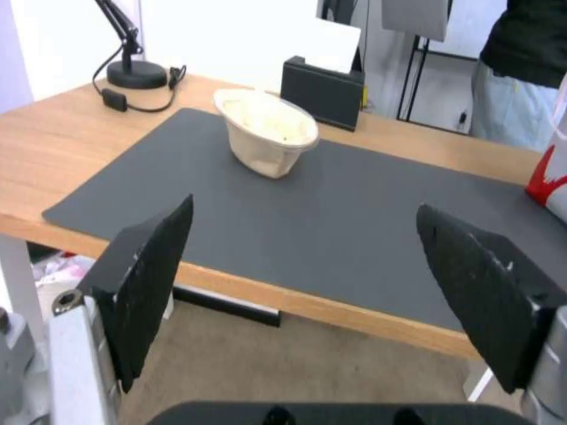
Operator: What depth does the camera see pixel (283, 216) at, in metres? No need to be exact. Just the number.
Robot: 0.41
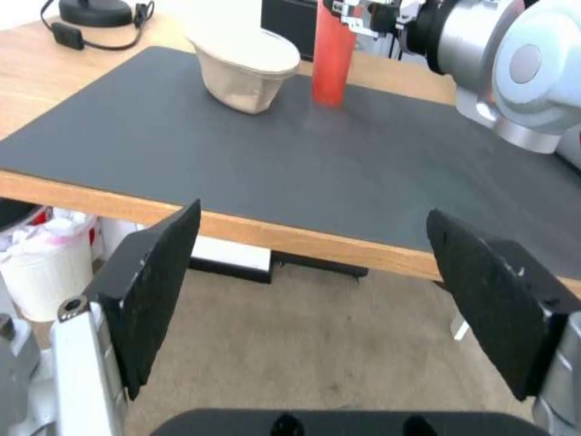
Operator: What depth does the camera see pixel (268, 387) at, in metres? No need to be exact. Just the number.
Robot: 0.97
